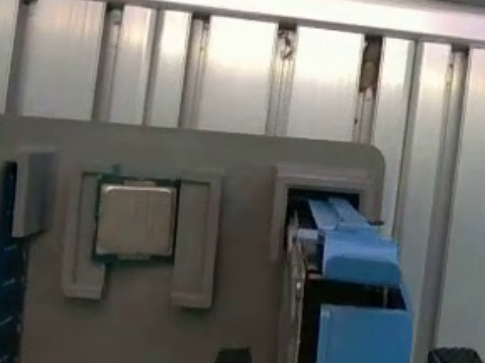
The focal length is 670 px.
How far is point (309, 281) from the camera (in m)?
0.15
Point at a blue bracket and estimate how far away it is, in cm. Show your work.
Pixel: (363, 340)
Endpoints: (318, 315), (409, 314)
Span in pixels = √((409 - 318)² + (315 - 314)²) = 91 px
Real span ≈ 2.0 cm
Distance = focal length × real span / span in pixels = 670 × 2.0 / 91 = 14.7 cm
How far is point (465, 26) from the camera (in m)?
0.31
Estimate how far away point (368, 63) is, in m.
0.31
